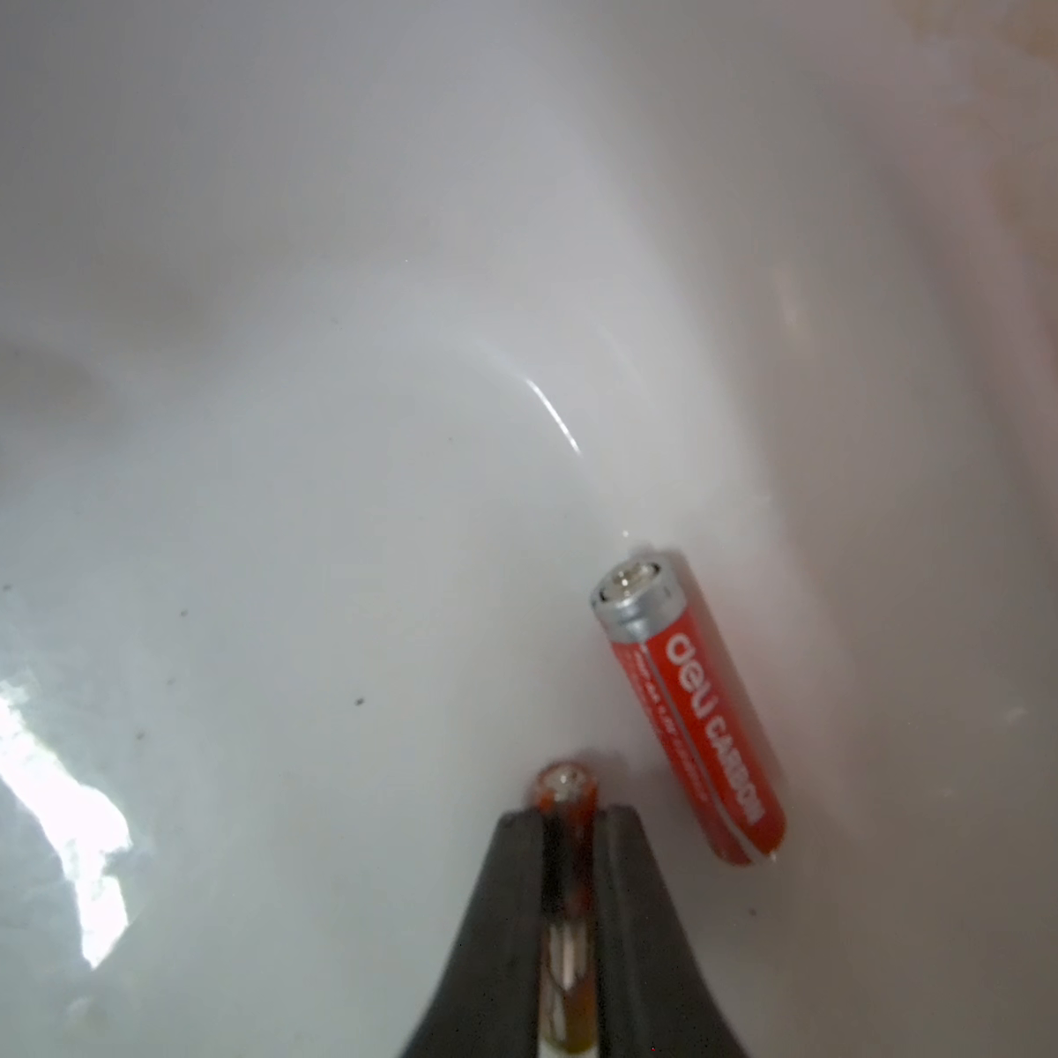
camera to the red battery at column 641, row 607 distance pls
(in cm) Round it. Roughly 9 cm from the viewpoint.
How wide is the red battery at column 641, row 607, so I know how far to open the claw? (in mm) That'd be about 12 mm.
